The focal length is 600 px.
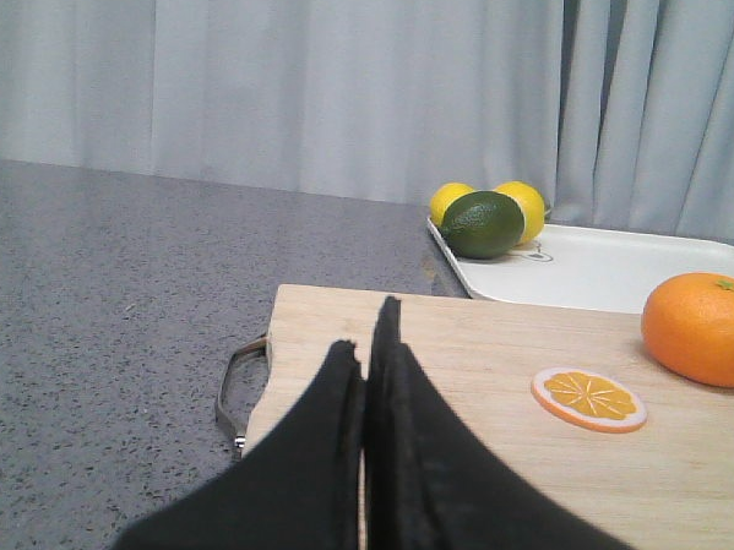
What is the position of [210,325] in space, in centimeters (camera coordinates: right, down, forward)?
(-10.0, 3.2, 38.8)

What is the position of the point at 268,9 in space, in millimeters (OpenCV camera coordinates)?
(-114, -310, 694)

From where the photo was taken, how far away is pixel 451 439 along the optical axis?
0.277 ft

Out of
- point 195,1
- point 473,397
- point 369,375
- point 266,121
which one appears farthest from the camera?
point 266,121

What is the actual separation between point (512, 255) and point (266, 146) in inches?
13.34

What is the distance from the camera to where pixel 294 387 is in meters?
0.30

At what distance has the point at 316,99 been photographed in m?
0.74

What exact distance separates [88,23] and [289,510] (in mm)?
751

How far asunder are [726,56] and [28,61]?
2.749 feet

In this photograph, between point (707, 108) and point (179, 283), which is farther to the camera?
point (707, 108)

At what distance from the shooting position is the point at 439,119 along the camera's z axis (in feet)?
2.46

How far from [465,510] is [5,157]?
0.82 meters

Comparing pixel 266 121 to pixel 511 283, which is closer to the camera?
pixel 511 283

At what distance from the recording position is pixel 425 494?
0.232 ft

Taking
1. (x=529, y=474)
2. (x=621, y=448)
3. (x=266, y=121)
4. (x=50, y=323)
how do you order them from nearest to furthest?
(x=529, y=474), (x=621, y=448), (x=50, y=323), (x=266, y=121)

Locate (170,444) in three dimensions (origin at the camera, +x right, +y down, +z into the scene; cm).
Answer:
(-8.7, 7.5, 27.4)

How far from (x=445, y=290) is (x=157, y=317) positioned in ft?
0.74

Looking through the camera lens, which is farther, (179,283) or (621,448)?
(179,283)

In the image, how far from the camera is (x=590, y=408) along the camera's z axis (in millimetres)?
310

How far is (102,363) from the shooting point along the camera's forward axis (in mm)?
332

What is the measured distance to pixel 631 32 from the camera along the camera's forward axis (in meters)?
0.72

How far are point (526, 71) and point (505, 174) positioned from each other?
0.428 ft

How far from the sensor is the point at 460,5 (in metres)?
0.70
